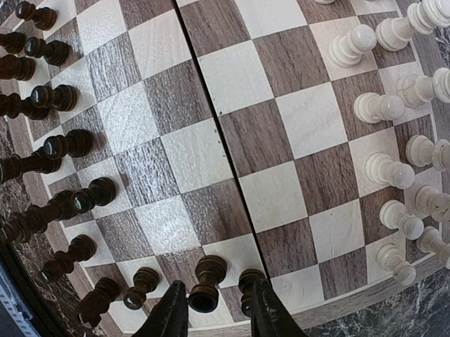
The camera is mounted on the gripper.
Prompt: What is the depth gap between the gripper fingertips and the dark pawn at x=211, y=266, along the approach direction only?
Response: 2.3 centimetres

